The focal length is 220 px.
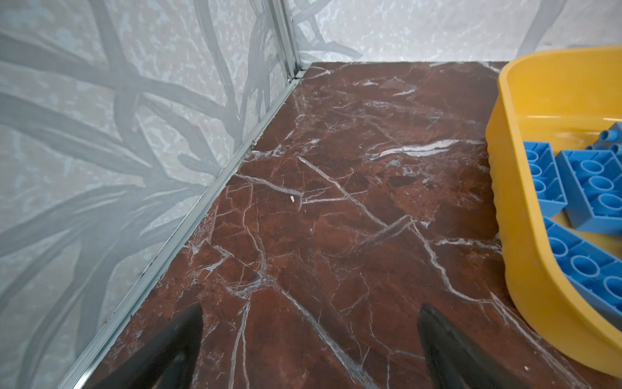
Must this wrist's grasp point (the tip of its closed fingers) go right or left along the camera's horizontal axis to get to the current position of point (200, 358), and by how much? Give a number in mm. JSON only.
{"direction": "left", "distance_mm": 90}

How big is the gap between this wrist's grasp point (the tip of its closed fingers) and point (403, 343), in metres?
0.11

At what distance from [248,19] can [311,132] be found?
0.23 meters

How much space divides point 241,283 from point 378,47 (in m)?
0.42

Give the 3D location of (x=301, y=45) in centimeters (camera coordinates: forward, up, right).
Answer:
(45.2, 28.6, -1.7)

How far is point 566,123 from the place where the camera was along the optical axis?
0.23 metres

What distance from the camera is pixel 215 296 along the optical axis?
0.21 metres

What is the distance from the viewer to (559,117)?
0.23 m

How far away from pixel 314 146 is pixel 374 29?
24.7 centimetres

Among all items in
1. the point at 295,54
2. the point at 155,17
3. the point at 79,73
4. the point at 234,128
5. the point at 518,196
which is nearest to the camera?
the point at 518,196

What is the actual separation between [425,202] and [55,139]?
1.170ft

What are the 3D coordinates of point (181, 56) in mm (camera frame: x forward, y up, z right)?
(287, 168, -169)

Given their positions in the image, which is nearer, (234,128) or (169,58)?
(169,58)

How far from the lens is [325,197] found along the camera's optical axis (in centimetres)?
24.4

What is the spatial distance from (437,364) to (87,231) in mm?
329

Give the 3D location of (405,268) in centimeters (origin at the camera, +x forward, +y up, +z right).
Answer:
(18.6, -6.0, 8.1)

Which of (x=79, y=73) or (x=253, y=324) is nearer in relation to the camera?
(x=253, y=324)

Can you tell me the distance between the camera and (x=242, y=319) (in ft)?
0.62

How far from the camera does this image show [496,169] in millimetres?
188

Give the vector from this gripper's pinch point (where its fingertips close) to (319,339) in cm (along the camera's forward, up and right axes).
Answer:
(7.6, -5.5, 0.8)

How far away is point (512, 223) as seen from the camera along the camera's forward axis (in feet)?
0.50

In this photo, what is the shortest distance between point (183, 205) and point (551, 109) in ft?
1.54

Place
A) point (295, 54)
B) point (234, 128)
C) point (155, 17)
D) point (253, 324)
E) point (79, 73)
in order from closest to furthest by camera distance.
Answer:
point (253, 324) < point (79, 73) < point (155, 17) < point (234, 128) < point (295, 54)

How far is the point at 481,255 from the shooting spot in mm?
179

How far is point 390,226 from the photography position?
210mm

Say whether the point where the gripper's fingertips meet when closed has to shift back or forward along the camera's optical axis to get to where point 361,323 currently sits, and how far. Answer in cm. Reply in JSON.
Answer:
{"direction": "forward", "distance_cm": 7.7}

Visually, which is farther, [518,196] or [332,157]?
[332,157]
